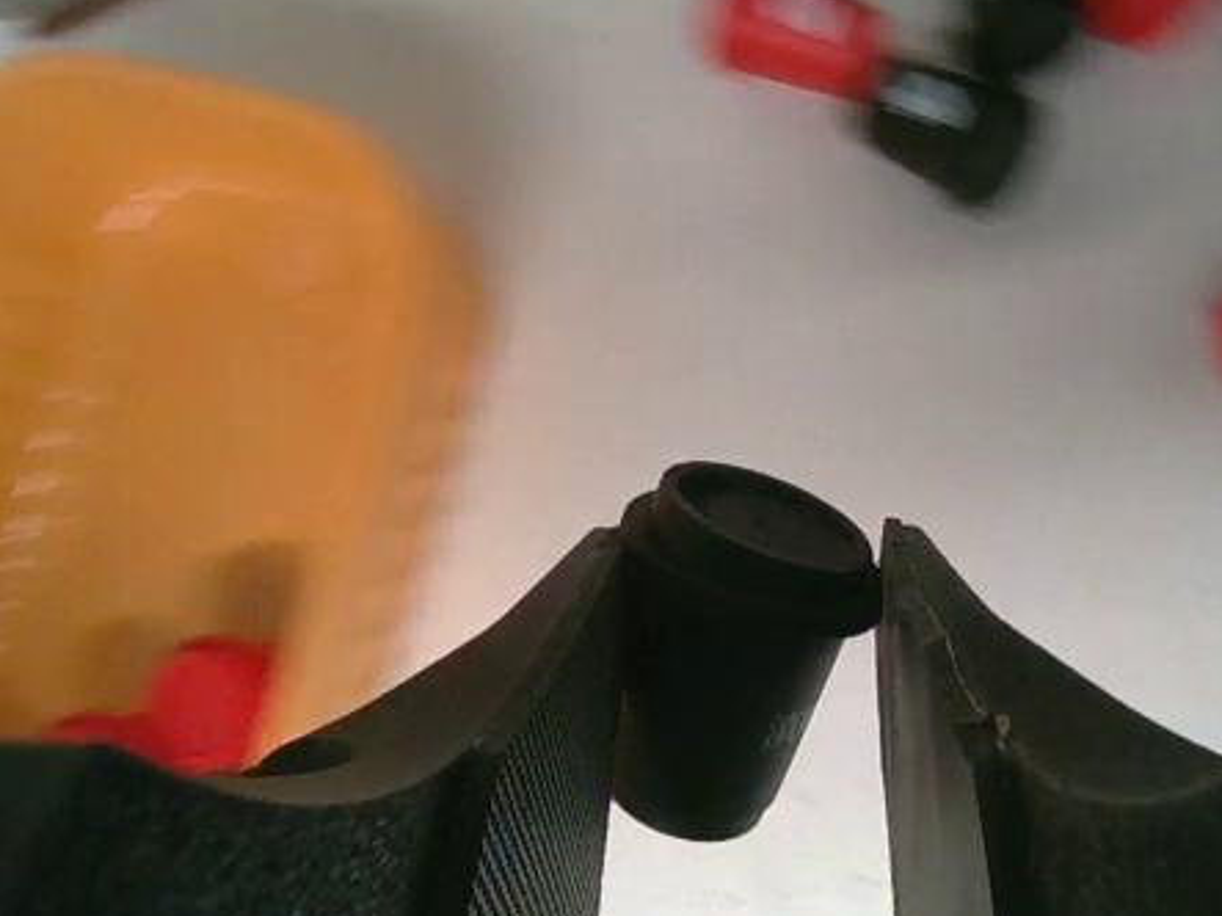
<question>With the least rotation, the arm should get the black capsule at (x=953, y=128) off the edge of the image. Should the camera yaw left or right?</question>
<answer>left</answer>
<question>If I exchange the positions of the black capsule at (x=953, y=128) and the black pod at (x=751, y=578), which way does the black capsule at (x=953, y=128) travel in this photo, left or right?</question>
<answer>left</answer>
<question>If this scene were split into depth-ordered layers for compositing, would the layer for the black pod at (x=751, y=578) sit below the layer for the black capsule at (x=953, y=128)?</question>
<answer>no</answer>
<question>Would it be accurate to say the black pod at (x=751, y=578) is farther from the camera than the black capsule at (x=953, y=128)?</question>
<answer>no</answer>
